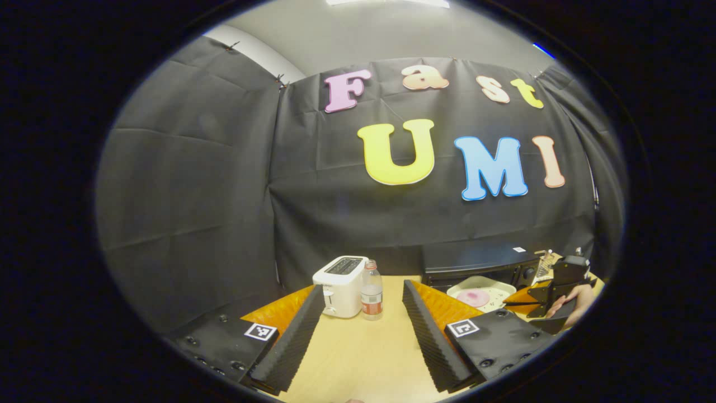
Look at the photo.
> Guess how far the toaster at (341,286) is from the lens. Use centimetres.
About 43.2 cm
> what depth is point (282,200) at
Use centimetres.
About 85.6 cm
> What is the distance between the camera and point (462,94)? Use centimetres.
About 65.4 cm
